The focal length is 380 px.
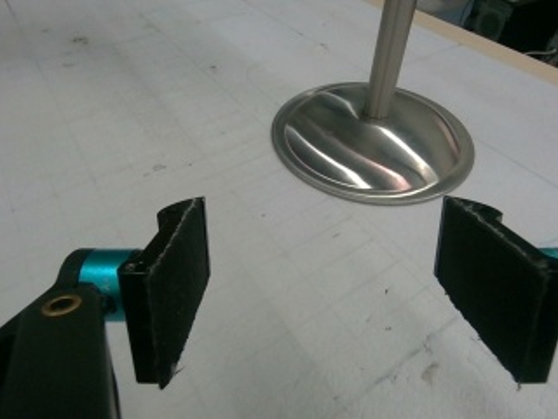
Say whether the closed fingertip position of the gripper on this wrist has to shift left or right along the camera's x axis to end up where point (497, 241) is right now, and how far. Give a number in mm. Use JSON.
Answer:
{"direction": "right", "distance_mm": 35}

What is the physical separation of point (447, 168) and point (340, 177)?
7.0 centimetres

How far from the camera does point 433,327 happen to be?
0.578 feet

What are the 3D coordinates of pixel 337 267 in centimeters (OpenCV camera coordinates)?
(3.1, 3.1, 20.0)

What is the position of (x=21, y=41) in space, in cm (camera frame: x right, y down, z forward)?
(-26.6, -17.4, 39.3)

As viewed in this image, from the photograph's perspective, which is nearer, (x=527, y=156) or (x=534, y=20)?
(x=527, y=156)

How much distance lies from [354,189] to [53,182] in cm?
19.3

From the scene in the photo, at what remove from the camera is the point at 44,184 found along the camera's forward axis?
24.4 centimetres

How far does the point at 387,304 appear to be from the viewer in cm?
18.5

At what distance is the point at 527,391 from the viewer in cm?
15.6

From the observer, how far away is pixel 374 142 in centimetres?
26.2

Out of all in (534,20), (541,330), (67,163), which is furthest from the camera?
(534,20)

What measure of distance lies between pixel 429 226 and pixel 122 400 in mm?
179

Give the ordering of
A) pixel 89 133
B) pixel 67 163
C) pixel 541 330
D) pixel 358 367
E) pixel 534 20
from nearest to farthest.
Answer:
pixel 541 330 → pixel 358 367 → pixel 67 163 → pixel 89 133 → pixel 534 20

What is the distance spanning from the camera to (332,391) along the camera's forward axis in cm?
15.7

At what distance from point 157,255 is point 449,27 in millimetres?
470

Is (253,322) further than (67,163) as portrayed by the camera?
No

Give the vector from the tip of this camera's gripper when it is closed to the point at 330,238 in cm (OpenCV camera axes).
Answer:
(1.9, 1.0, 10.1)

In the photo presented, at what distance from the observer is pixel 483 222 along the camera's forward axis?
8.4cm

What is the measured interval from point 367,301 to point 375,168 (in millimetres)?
95

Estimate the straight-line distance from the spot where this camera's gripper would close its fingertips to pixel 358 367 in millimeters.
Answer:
84

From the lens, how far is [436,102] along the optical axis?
1.034ft

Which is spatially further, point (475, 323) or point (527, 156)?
point (527, 156)

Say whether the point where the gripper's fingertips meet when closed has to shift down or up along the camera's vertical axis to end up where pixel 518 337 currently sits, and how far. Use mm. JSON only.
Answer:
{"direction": "down", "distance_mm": 19}

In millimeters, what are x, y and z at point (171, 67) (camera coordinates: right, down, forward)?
(-100, -134, 357)

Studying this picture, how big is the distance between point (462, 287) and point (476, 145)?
8.57 inches

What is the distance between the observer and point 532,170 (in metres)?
0.255
